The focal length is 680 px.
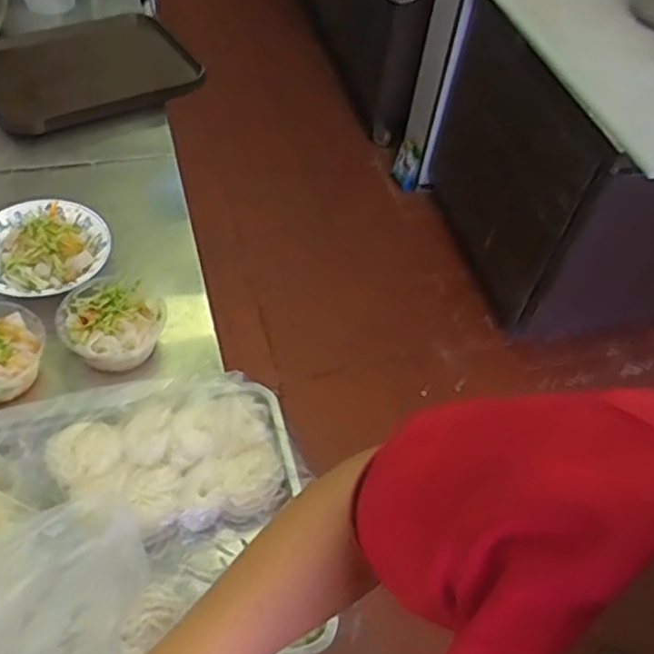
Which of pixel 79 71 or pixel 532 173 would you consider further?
pixel 532 173

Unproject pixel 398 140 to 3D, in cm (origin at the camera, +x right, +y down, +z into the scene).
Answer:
(26.5, -69.5, 252.3)

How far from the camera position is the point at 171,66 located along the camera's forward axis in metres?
1.322

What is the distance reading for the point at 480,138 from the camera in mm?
1603

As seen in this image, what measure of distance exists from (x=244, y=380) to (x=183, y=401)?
0.267 ft

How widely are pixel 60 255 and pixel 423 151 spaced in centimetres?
157.1

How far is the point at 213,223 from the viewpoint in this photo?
2289mm

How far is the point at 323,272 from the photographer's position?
2.439 m

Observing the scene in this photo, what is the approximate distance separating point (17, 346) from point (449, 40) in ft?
3.950

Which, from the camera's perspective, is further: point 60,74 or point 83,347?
point 60,74

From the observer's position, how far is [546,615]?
9.91 inches

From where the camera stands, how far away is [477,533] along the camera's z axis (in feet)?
0.924

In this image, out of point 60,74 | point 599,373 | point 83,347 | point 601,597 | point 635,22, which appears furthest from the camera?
point 599,373

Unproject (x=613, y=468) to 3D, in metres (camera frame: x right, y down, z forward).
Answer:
(0.102, 0.050, 0.244)

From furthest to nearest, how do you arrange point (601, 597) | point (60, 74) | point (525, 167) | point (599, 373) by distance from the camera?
1. point (599, 373)
2. point (525, 167)
3. point (60, 74)
4. point (601, 597)

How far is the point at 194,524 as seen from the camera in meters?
0.775

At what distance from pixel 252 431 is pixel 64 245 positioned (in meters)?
0.395

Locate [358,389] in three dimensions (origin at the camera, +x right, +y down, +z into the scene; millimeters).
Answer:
(92, 183, 2008)

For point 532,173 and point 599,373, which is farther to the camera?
point 599,373

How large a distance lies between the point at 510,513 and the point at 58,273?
0.835 meters

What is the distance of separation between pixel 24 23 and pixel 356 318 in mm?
1406

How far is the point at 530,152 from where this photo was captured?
1593mm

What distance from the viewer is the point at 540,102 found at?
1388 millimetres
